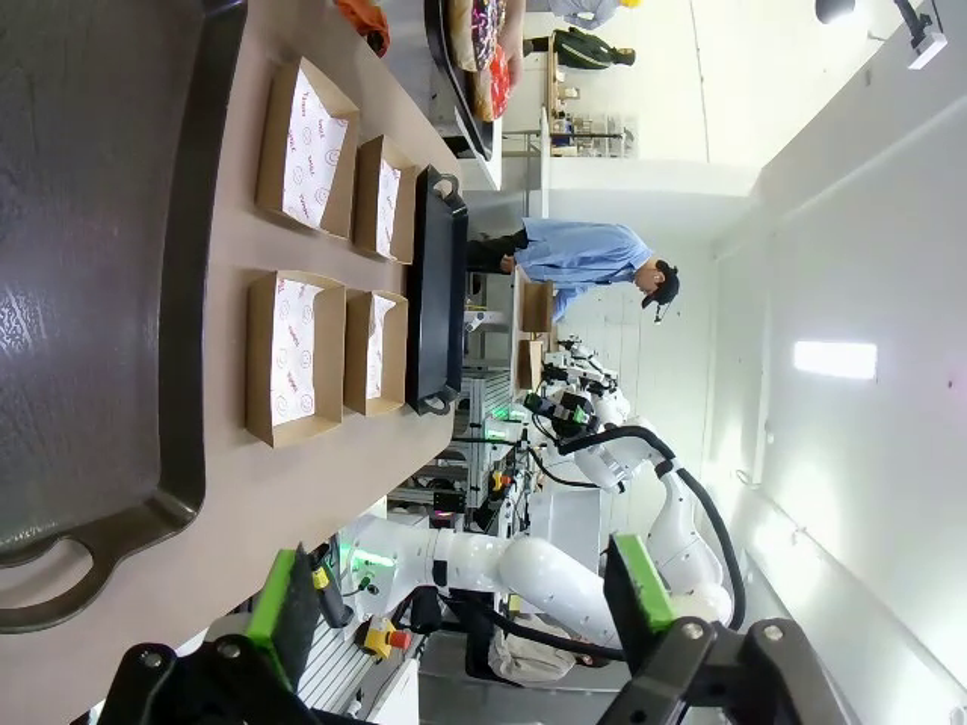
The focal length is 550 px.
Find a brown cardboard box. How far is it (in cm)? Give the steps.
Location: (330, 301)
Edges: (294, 442), (297, 273)
Apparent size = sqrt((297 - 294)**2 + (442 - 273)**2) = 169 px
Physical size ~ 15.6 cm
Depth = focal length * physical size / apparent size = 550 * 15.6 / 169 = 50.8 cm
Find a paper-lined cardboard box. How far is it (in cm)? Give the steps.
Location: (321, 376)
Edges: (294, 442), (297, 273)
Apparent size = sqrt((297 - 294)**2 + (442 - 273)**2) = 169 px
Physical size ~ 15.6 cm
Depth = focal length * physical size / apparent size = 550 * 15.6 / 169 = 50.8 cm
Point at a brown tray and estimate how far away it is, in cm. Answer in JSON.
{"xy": [112, 114], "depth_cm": 24.9}
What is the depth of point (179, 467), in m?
0.33
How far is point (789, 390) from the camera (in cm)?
344.1
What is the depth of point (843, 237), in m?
2.75
